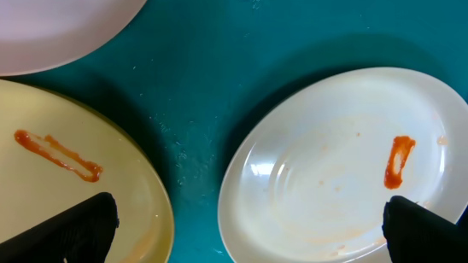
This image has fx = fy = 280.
how far sideways is the yellow plate at (28, 189) from the tool tip
I need it in m. Number only. Count right as positive.

-0.137

Do I correct left or right to get aligned with the white plate at (305, 195)?

right

How much more must the gripper move forward for its fingers to be level with the white plate at (305, 195) in m? Number only.

0.084

